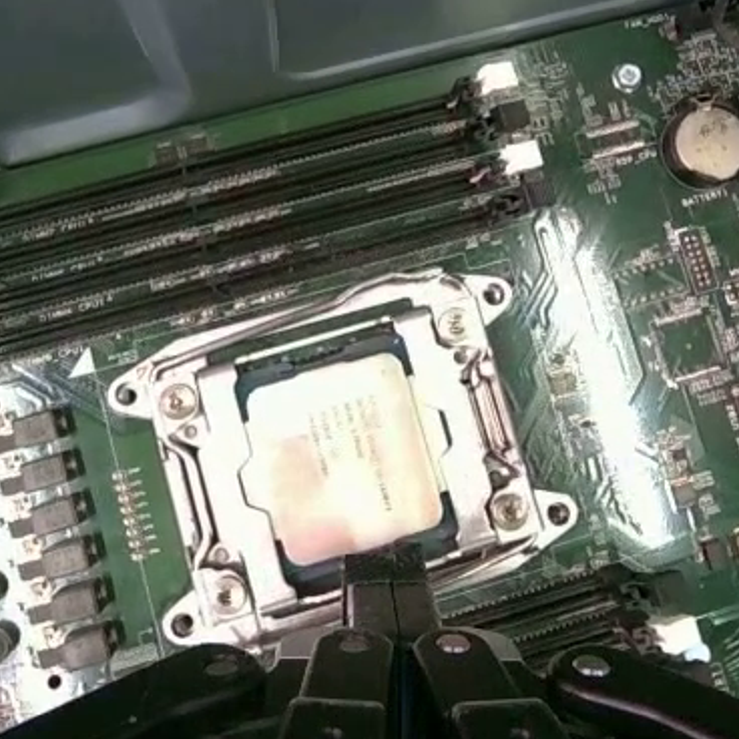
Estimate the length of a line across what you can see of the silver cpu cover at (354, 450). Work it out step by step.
Real size ≈ 8.2 cm
Opposite edges: (175, 502), (505, 407)
Size in pixels = √((505 − 175)² + (502 − 407)²) = 343 px
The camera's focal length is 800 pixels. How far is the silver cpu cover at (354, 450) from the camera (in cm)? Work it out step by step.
Distance = focal length × real size / size in pixels = 800 × 8.2 / 343 = 19.1 cm
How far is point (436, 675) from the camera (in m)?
0.101
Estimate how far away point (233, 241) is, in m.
0.200
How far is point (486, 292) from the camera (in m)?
0.203
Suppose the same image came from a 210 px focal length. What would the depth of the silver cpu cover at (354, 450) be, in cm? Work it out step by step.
Distance = focal length × real size / size in pixels = 210 × 8.2 / 343 = 5.0 cm
